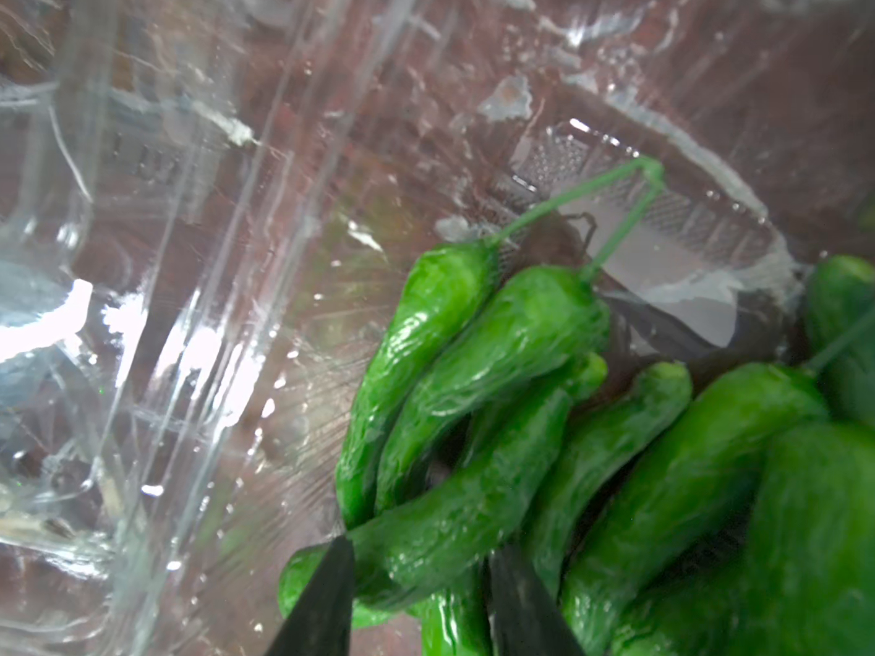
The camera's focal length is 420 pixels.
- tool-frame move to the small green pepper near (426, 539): 0 cm to the right / 1 cm up / 0 cm back
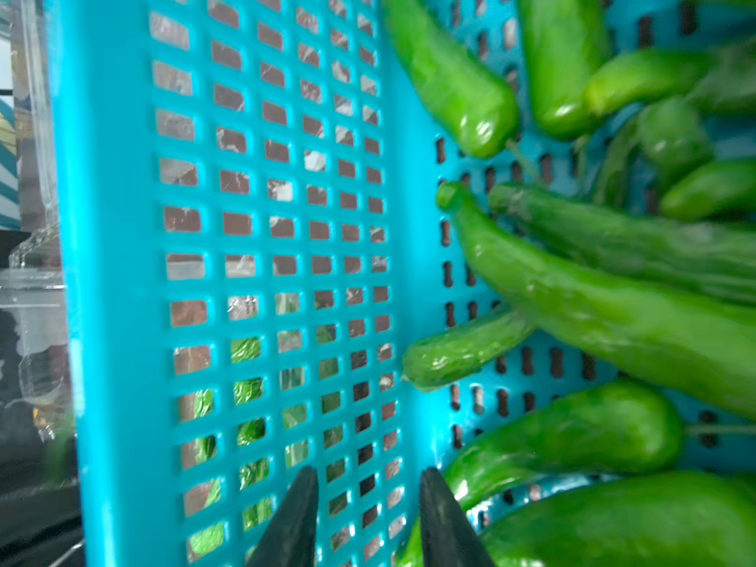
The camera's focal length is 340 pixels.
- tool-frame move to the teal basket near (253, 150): 4 cm to the left / 8 cm up / 5 cm forward
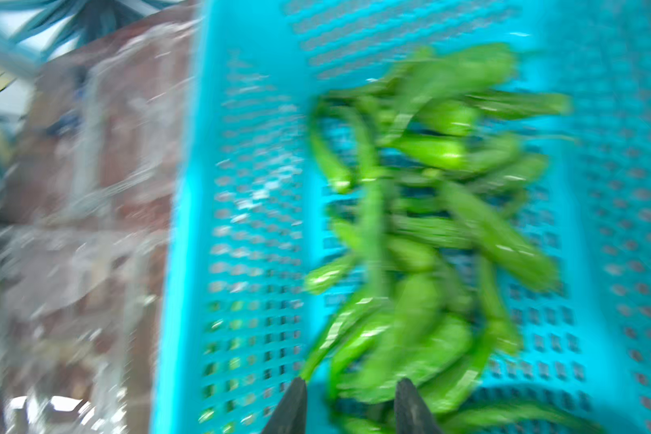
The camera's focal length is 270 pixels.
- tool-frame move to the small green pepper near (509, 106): 11 cm to the right / 8 cm up / 15 cm forward
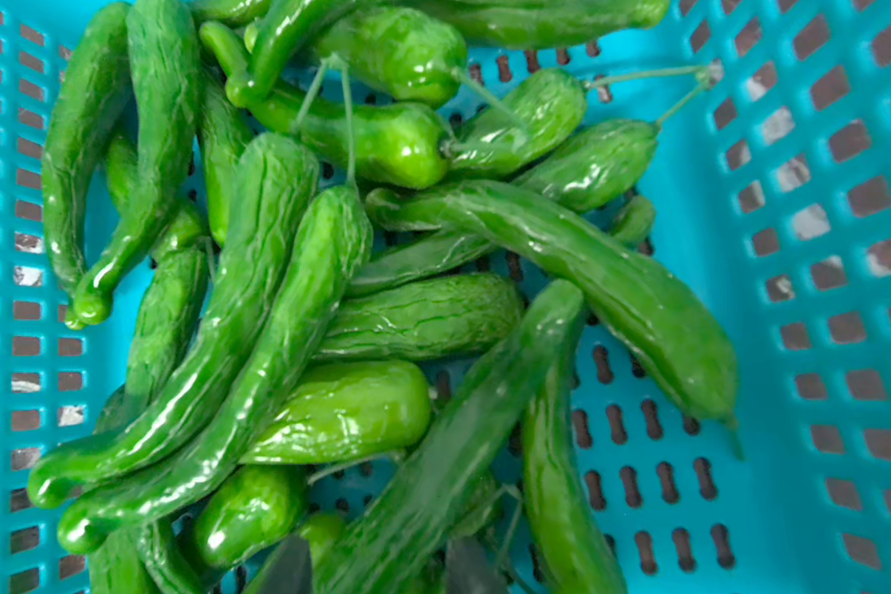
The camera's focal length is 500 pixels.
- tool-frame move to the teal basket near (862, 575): 11 cm to the right / 1 cm down / 1 cm forward
